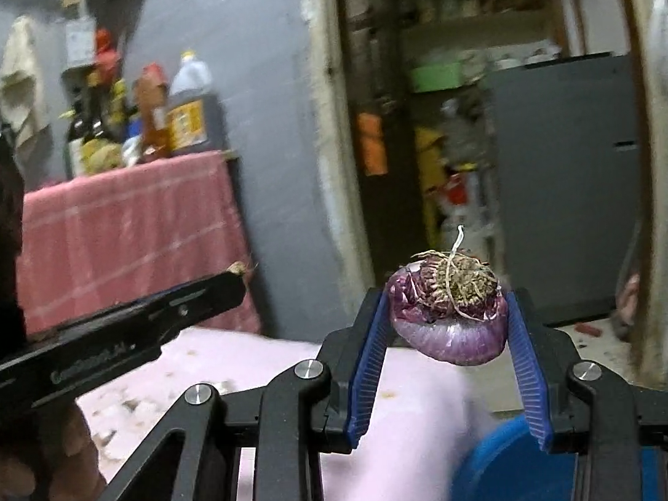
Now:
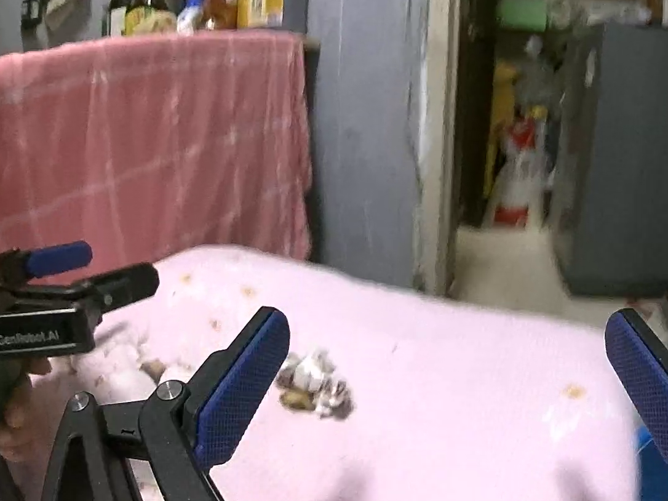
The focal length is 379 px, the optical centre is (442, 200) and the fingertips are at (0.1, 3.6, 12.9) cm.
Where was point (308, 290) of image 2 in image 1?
[232, 350]
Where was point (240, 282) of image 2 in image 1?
[187, 349]
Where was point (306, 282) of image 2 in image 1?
[231, 344]
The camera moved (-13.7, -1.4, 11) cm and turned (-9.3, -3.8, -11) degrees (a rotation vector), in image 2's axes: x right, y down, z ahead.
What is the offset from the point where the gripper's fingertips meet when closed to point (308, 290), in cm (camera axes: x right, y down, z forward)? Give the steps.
In image 1: (232, 350)
Lens distortion: too large to triangulate
Depth ≈ 31.7 cm
Right of the camera ≈ -11.9 cm
Down from the camera ≈ 8.1 cm
Offset = (right, down, depth) - fingertips = (-11.9, 8.1, 31.7) - (0.1, 3.6, 12.9) = (-12.0, 4.5, 18.8) cm
If I closed now, would that point be between the fingertips? no
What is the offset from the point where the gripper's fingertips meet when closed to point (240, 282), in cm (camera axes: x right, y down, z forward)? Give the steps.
In image 1: (187, 349)
Lens distortion: too large to triangulate
Depth ≈ 30.5 cm
Right of the camera ≈ -18.4 cm
Down from the camera ≈ 7.4 cm
Offset = (right, down, depth) - fingertips = (-18.4, 7.4, 30.5) - (0.1, 3.6, 12.9) = (-18.5, 3.8, 17.6) cm
If I closed now, would that point be between the fingertips? no
